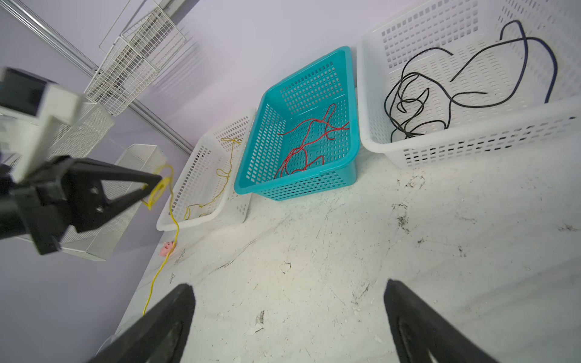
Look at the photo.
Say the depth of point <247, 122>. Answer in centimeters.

64.6

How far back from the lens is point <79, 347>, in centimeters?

54.3

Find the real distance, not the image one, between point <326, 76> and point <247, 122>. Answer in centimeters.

26.8

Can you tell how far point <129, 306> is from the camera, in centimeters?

59.8

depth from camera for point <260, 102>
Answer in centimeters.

58.3

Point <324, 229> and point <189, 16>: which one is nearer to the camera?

point <324, 229>

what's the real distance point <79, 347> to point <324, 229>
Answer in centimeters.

72.6

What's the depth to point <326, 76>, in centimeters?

54.1

